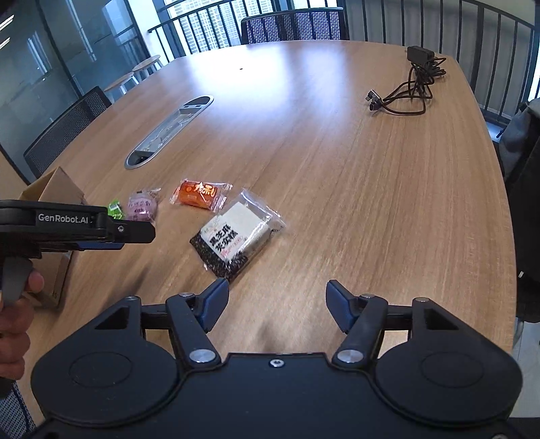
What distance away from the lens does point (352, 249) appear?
23.2cm

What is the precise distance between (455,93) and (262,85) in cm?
42.5

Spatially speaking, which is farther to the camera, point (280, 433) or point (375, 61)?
point (375, 61)

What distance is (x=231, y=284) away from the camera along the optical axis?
9.20 inches

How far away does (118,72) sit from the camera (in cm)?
173.1

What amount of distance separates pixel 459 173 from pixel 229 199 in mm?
299

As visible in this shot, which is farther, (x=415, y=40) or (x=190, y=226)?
(x=415, y=40)

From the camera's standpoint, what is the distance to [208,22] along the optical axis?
150.9 cm

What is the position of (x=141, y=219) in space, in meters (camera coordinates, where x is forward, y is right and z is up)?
(0.296, -0.176, 0.006)

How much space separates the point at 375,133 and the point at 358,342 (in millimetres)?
333

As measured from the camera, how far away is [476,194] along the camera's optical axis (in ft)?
0.77

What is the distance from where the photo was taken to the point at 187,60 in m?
0.87

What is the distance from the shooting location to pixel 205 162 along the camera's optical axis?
1.185ft

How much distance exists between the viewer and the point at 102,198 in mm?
376

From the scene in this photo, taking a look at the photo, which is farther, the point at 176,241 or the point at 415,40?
the point at 415,40

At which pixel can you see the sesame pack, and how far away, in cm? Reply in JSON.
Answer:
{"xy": [236, 236], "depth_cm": 23.9}

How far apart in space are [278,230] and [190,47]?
236.1 centimetres

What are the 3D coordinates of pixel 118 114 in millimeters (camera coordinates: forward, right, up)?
(657, -522, 360)
